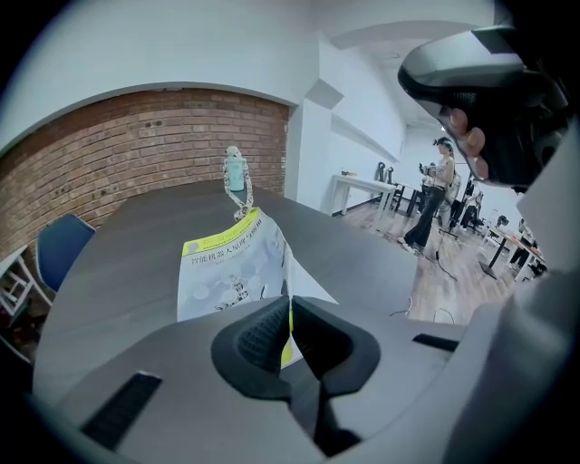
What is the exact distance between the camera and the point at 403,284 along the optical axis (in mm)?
203

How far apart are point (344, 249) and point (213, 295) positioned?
270 millimetres

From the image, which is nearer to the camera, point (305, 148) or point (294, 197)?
point (305, 148)

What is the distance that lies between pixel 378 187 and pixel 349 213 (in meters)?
1.356

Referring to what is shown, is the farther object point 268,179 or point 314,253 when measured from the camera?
point 268,179

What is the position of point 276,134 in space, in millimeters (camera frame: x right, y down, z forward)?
(-107, -928, 1194)

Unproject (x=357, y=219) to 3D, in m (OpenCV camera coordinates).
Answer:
(1.417, -0.187, 2.617)

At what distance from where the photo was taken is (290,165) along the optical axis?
136.6 centimetres

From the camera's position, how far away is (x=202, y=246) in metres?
0.259

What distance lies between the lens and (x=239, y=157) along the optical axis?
0.641 meters

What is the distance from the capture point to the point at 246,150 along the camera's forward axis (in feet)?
3.573

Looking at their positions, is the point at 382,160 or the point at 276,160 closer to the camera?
the point at 276,160

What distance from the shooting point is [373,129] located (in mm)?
2091

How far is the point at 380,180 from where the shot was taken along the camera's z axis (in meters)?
3.542

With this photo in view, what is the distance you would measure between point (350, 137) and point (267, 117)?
5.208ft

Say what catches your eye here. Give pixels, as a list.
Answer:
- cover [231,273]

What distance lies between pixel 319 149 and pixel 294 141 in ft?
0.976

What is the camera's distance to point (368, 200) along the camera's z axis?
368.2cm
